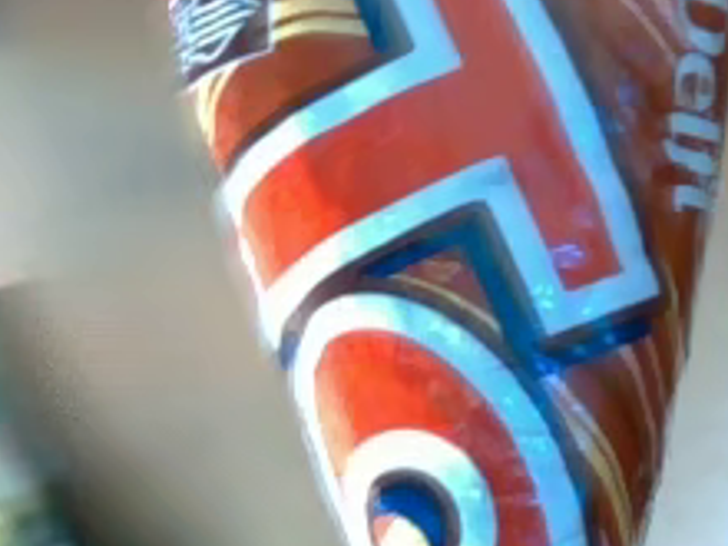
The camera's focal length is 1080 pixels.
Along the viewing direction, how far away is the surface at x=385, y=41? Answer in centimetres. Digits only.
7.9
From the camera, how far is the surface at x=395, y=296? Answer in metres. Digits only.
0.077
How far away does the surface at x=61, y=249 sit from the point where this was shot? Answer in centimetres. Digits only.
26.9
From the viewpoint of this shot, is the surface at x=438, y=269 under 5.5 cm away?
No.
